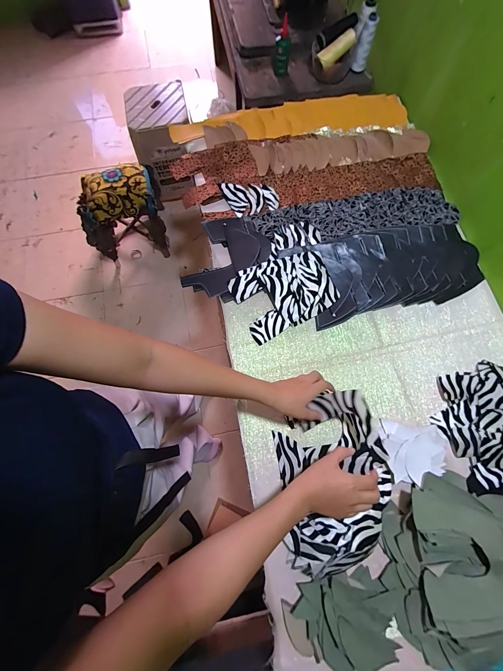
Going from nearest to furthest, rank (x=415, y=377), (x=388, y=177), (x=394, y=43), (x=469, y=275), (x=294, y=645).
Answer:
(x=294, y=645) < (x=415, y=377) < (x=469, y=275) < (x=388, y=177) < (x=394, y=43)

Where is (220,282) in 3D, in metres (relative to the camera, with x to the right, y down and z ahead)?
(-0.069, -0.118, 0.600)

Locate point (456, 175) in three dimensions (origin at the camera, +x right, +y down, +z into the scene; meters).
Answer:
(0.491, -0.383, 0.649)

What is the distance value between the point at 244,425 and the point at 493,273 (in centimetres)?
64.0

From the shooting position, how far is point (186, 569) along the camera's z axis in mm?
309

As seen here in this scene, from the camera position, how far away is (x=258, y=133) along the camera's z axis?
28.17 inches

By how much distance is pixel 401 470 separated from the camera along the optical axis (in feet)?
1.597

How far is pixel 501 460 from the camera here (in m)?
0.488

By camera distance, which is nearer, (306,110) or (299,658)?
(299,658)

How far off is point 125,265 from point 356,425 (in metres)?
1.405

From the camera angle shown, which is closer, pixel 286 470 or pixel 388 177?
pixel 286 470

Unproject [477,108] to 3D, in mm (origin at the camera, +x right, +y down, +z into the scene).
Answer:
(485, -488, 580)

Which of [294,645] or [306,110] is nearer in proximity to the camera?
[294,645]

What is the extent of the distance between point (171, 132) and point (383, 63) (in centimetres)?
73.3

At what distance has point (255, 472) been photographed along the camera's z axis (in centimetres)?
50.4

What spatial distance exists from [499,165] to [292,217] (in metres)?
0.422

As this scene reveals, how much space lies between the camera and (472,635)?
381 millimetres

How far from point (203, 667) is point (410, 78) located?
1.525 metres

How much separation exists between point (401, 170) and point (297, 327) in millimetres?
516

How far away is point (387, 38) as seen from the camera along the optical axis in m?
0.831

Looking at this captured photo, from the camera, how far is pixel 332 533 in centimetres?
45.4

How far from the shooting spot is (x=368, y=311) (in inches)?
23.32

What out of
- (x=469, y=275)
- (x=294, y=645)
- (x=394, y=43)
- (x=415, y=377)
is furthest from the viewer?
(x=394, y=43)
